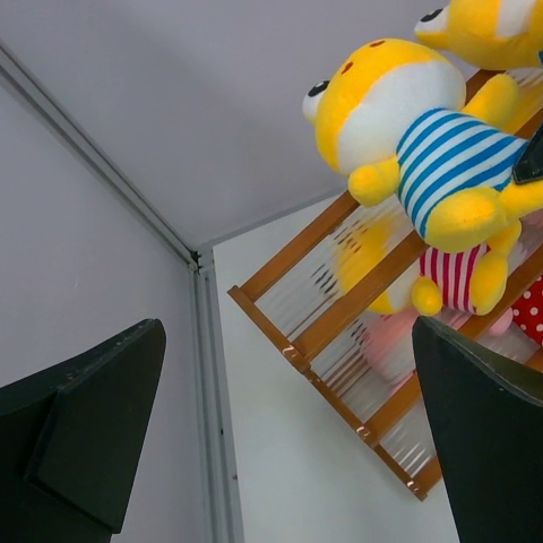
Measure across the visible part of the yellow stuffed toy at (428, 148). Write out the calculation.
Actual span ≈ 14.2 cm
Edges: (362, 203), (512, 80)
Span in the image = √((512 − 362)² + (203 − 80)²) = 194 px
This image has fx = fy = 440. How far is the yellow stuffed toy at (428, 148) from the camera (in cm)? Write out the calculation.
Depth = focal length × actual span / span in the image = 440 × 14.2 / 194 = 32.2 cm
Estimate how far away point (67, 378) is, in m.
0.09
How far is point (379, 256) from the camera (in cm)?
38.8
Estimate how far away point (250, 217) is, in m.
0.89
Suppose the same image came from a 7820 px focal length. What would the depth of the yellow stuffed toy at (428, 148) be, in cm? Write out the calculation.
Depth = focal length × actual span / span in the image = 7820 × 14.2 / 194 = 572.4 cm
